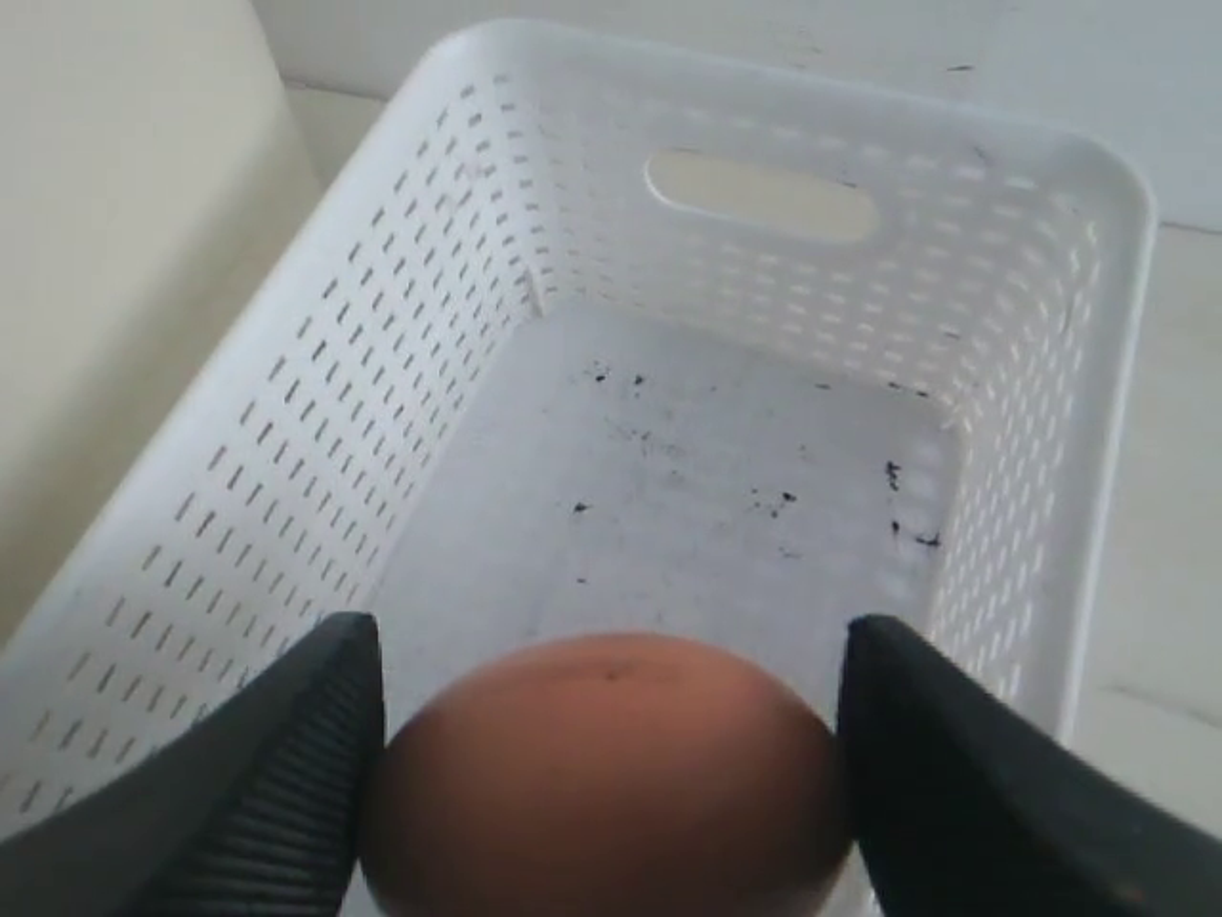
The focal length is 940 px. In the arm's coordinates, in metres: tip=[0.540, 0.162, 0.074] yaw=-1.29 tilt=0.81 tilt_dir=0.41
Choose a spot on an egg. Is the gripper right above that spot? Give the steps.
Egg: at (613, 774)
Going straight down, the gripper lands at: (619, 686)
Error right in the picture ~ 0.001 m
Error up in the picture ~ -0.013 m
Picture right, in the arm's axes = (cos(yaw), sin(yaw)) = (cos(-1.29), sin(-1.29)) = (0.277, -0.961)
Picture up, in the arm's axes = (-sin(yaw), cos(yaw)) = (0.961, 0.277)
Move = error right * picture right + error up * picture up = 0.001 * (0.277, -0.961) + (-0.013) * (0.961, 0.277) = (-0.012, -0.005) m
New position = tip + move = (0.540, 0.162) + (-0.012, -0.005) = (0.528, 0.157) m
Distance to move = sqrt((-0.012)**2 + (-0.005)**2) = 0.013 m
Lined up (within 0.02 m)? 0.013 < 0.02, so yes
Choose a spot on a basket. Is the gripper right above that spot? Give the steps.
Basket: at (569, 373)
Going straight down, the gripper lands at: (619, 686)
Error right in the picture ~ -0.025 m
Error up in the picture ~ 0.104 m
Picture right, in the arm's axes = (cos(yaw), sin(yaw)) = (cos(-1.29), sin(-1.29)) = (0.277, -0.961)
Picture up, in the arm's axes = (-sin(yaw), cos(yaw)) = (0.961, 0.277)
Move = error right * picture right + error up * picture up = -0.025 * (0.277, -0.961) + 0.104 * (0.961, 0.277) = (0.093, 0.053) m
New position = tip + move = (0.540, 0.162) + (0.093, 0.053) = (0.633, 0.215) m
Distance to move = sqrt(0.093**2 + 0.053**2) = 0.107 m
Lined up (within 0.02 m)? 0.107 >= 0.02, so no
